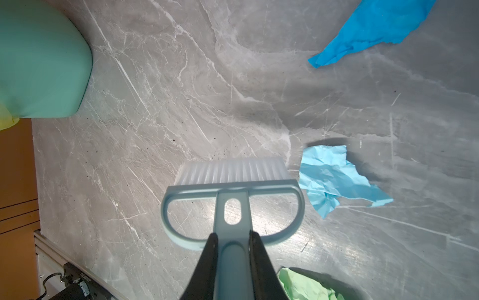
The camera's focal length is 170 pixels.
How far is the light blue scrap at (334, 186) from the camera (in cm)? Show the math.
Real span ≈ 5.5 cm
Edge pixels: (313, 206), (355, 168)
Span in pixels = sqrt((355 - 313)^2 + (206 - 168)^2) = 57 px
Distance from the camera = focal length * real span / span in pixels = 170 * 5.5 / 57 = 16.4 cm
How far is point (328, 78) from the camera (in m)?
0.18
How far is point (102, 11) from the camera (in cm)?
32.3
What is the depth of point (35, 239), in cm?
56.0
